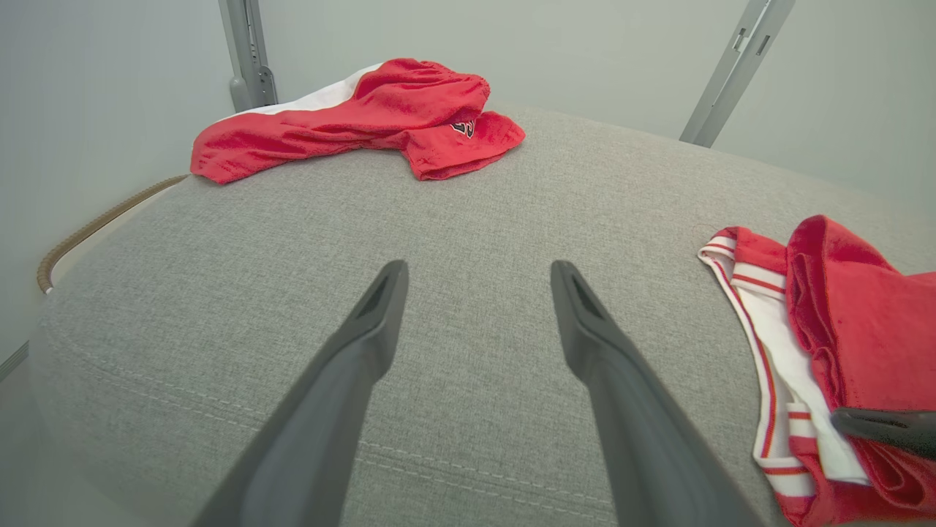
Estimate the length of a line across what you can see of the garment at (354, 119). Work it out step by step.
True size ≈ 27.5 cm
Edges: (216, 122), (506, 117)
Apparent size = sqrt((506 - 216)^2 + (122 - 117)^2) = 290 px
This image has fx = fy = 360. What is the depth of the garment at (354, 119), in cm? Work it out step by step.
Depth = focal length * true size / apparent size = 360 * 27.5 / 290 = 34.1 cm
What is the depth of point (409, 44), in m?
0.754
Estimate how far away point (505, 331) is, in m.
0.206
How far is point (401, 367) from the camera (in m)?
0.189
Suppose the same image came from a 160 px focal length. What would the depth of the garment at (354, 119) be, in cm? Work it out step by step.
Depth = focal length * true size / apparent size = 160 * 27.5 / 290 = 15.2 cm
